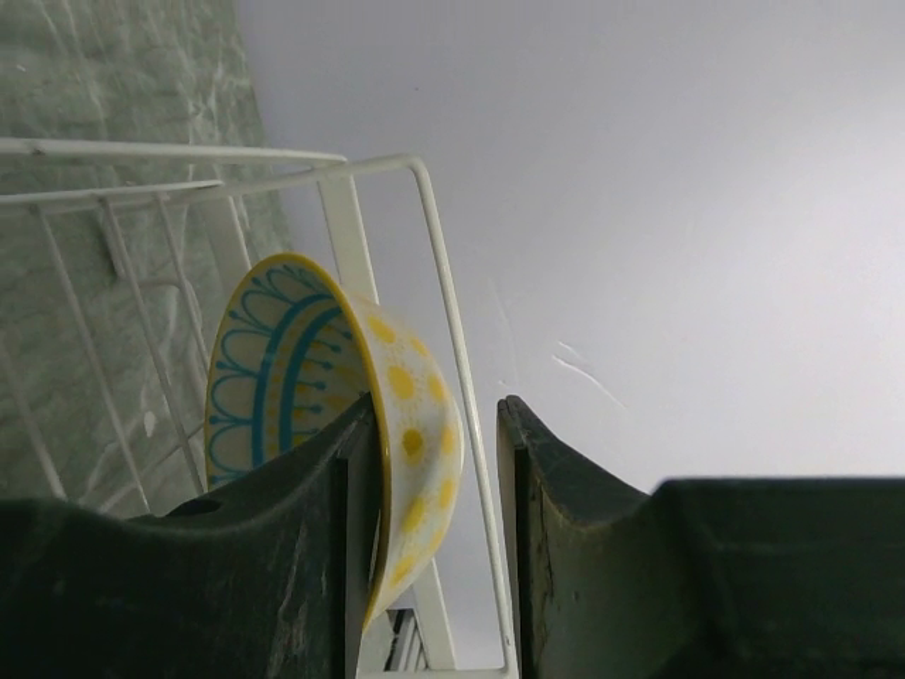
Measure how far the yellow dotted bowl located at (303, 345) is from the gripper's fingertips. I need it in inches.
roughly 2.9 inches
